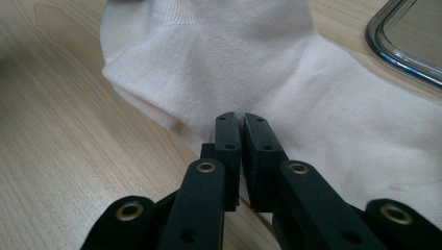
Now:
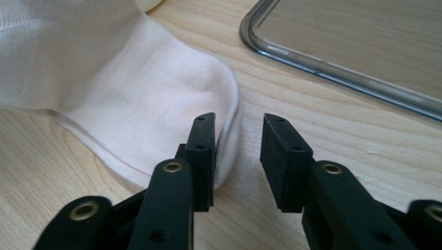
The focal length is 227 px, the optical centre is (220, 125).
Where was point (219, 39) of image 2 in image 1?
[338, 40]
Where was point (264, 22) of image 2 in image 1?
[393, 28]
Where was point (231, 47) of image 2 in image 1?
[356, 51]
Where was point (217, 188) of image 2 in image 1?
hidden
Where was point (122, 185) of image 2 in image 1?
hidden
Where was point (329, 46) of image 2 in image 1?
out of view
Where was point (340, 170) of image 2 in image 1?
on the gripper
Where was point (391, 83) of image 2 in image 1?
out of view
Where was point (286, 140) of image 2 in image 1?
on the gripper
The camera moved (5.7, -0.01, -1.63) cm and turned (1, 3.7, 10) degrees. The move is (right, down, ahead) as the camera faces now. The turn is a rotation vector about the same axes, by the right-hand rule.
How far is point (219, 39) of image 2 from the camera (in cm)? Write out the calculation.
Match in image 1: (338, 40)
Lens distortion: small
Without the rotation = (338, 40) rotated by (-1, -3.7, -10) degrees = (304, 30)
Disparity in x = 304 - 219 = 85 px
Pixels from centre = 304 - 220 = 84 px
Depth = (focal length * move right - pixels from centre * move ahead) / disparity = (227 * 5.7 - 84 * (-1.63)) / 85 = (1293.9 - (-136.92)) / 85 = 1430.82 / 85 = 16.8 cm
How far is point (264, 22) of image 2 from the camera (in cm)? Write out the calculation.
Match in image 1: (393, 28)
Lens distortion: small
Without the rotation = (393, 28) rotated by (-1, -3.7, -10) degrees = (352, 11)
Disparity in x = 352 - 264 = 88 px
Pixels from centre = 352 - 220 = 132 px
Depth = (focal length * move right - pixels from centre * move ahead) / disparity = (227 * 5.7 - 132 * (-1.63)) / 88 = (1293.9 - (-215.16)) / 88 = 1509.06 / 88 = 17.1 cm
